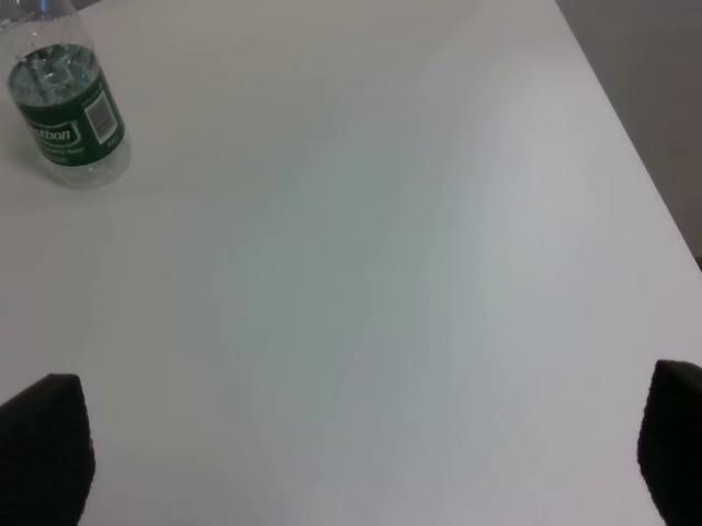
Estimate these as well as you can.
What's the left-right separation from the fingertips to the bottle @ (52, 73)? 7.0 in left
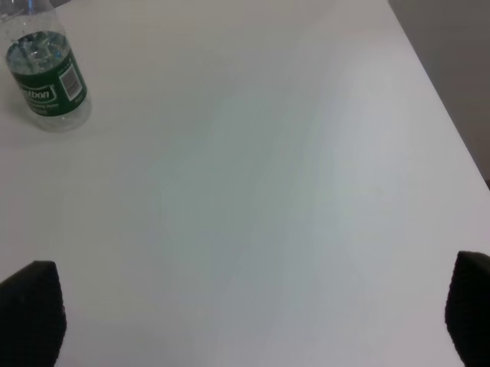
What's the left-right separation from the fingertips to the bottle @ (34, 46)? 7.1 in left
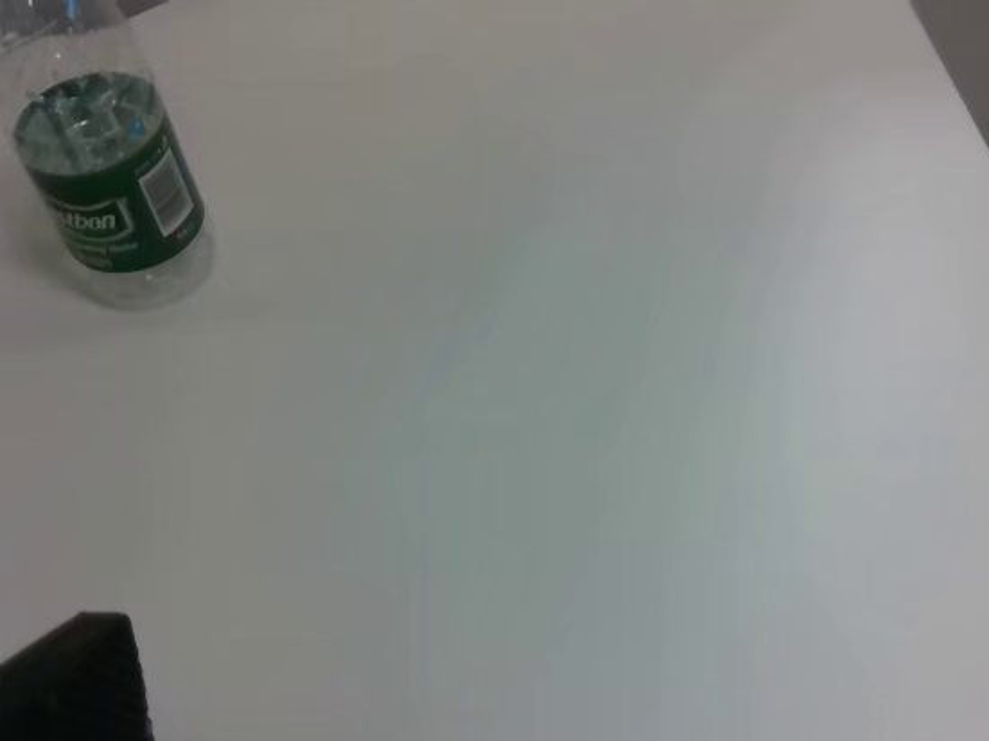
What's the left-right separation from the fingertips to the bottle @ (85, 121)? 7.0 in left
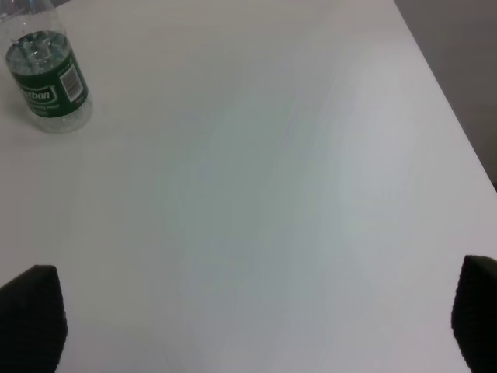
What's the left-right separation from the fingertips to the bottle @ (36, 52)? 7.0 in left
